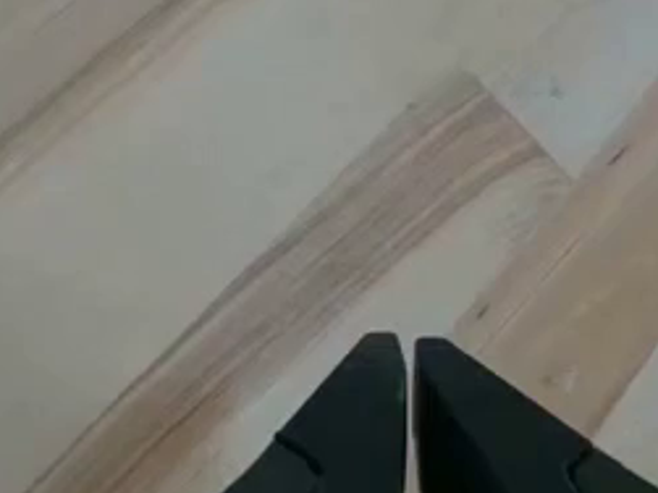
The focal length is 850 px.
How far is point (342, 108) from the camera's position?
0.203 m

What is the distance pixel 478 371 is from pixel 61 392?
0.106 meters

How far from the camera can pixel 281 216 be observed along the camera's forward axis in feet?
0.634

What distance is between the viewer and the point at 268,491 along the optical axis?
0.216 feet

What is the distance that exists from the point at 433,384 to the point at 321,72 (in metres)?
0.127

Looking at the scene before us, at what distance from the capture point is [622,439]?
8.16 inches

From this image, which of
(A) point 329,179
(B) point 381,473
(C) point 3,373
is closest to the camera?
(B) point 381,473

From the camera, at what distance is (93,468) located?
6.72 inches

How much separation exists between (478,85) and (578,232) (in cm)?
4.5

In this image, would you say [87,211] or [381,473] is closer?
[381,473]

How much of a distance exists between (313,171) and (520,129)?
57 millimetres

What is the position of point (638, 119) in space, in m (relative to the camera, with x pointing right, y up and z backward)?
(0.084, 0.035, -0.229)

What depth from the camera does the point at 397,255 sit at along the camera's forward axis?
20.0 centimetres

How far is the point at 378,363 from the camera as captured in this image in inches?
3.82

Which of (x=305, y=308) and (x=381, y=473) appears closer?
(x=381, y=473)

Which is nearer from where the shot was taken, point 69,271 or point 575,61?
point 69,271

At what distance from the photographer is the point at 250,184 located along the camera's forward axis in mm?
193

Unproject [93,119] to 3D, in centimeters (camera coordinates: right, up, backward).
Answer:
(-5.2, 2.8, -18.5)

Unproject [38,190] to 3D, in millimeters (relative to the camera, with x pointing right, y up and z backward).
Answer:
(-61, 12, -178)

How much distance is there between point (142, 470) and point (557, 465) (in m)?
0.120

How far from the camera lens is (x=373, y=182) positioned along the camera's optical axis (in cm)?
20.2

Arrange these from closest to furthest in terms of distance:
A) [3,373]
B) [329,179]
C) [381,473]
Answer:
[381,473], [3,373], [329,179]
